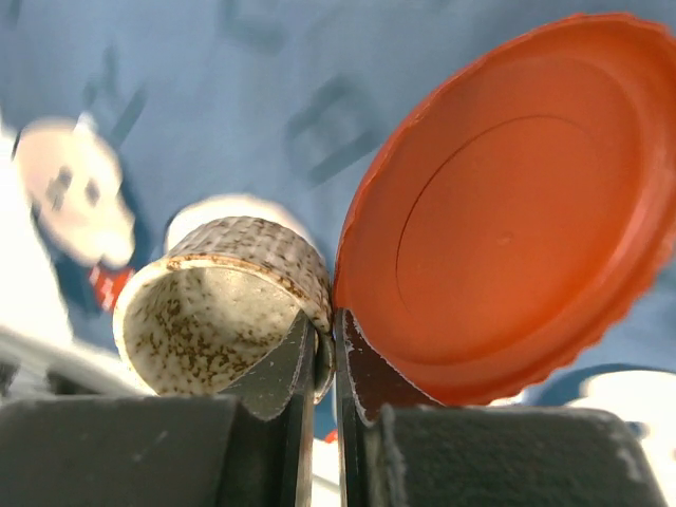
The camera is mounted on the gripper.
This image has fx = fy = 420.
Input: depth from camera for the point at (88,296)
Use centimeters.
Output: 43.1 centimetres, roughly.
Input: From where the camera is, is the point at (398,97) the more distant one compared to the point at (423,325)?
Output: yep
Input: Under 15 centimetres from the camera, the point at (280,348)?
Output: yep
